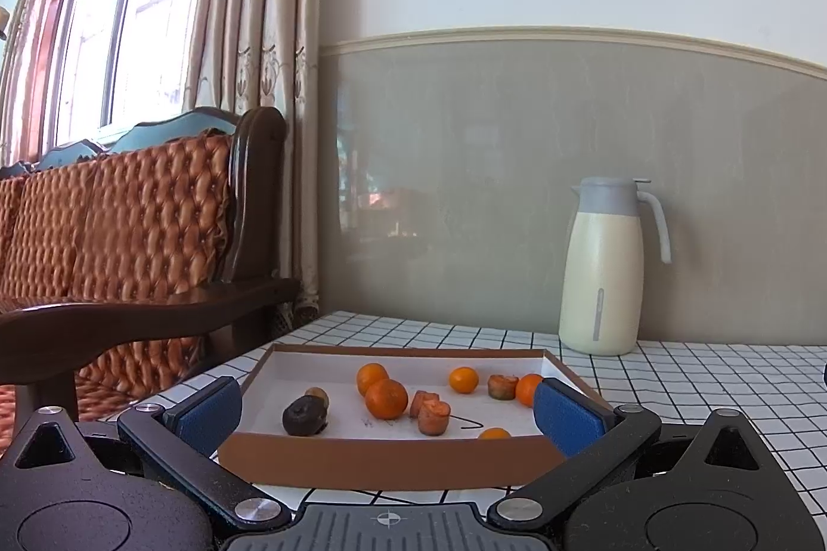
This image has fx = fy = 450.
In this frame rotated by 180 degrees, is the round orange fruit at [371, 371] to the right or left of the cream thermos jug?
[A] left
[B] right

B

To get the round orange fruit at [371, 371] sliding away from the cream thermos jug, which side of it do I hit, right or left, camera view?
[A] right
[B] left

A

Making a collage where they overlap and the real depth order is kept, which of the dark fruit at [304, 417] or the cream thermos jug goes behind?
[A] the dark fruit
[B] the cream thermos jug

B

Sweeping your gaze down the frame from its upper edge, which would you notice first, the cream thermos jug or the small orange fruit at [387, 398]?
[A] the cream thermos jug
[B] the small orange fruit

A

